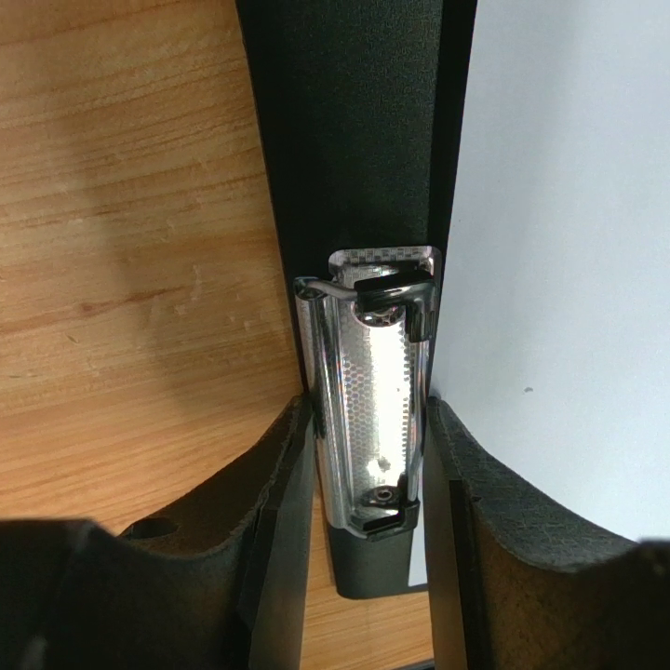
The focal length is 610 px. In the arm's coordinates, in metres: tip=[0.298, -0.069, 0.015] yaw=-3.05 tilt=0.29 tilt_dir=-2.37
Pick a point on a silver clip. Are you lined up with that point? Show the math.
Silver clip: at (368, 313)
Where the gripper would land: (371, 417)
Gap right in the image ≈ -0.001 m
Gap up in the image ≈ 0.033 m
Image right, in the arm's axes = (cos(yaw), sin(yaw)) = (cos(-3.05), sin(-3.05)) = (-0.996, -0.091)
Image up, in the arm's axes = (-sin(yaw), cos(yaw)) = (0.091, -0.996)
Move = gap right × image right + gap up × image up = -0.001 × (-0.996, -0.091) + 0.033 × (0.091, -0.996) = (0.004, -0.033) m
Goal = tip + move = (0.298, -0.069) + (0.004, -0.033) = (0.302, -0.102) m
Length of the move = √(0.004² + (-0.033)²) = 0.033 m
Lined up (within 0.02 m)? 0.033 ≥ 0.02, so no
